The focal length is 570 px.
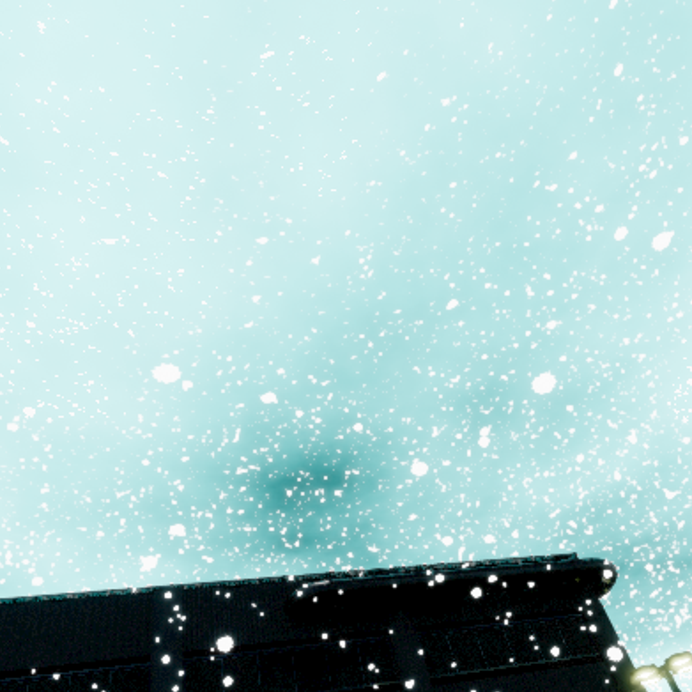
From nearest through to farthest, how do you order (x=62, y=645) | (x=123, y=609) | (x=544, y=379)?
(x=544, y=379) < (x=62, y=645) < (x=123, y=609)

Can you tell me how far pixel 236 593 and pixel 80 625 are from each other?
16.6ft

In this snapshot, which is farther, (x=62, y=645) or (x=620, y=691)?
(x=620, y=691)

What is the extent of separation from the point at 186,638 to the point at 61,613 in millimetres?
4151

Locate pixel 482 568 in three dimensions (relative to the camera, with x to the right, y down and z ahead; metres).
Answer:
(5.13, 8.69, 20.32)

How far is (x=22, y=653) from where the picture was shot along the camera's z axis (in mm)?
16264

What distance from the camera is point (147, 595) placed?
1842 cm

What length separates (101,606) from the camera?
17.9m

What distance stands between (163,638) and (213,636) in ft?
5.21

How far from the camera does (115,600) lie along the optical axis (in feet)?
59.3

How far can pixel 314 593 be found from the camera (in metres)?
18.4

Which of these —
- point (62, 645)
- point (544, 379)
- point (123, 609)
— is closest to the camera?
point (544, 379)

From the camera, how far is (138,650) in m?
17.0

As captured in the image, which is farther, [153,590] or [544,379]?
[153,590]

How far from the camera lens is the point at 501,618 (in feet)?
66.3

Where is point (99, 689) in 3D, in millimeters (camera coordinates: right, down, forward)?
(-7513, 10690, 15974)

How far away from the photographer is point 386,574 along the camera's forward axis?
20.6m

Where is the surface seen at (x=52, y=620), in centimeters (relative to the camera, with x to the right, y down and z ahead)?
(-950, 911, 1721)

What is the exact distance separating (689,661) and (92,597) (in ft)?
67.6

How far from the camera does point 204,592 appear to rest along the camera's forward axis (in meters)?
18.9

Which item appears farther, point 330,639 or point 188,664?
point 330,639

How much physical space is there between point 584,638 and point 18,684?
64.2ft

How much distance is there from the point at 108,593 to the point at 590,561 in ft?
59.2
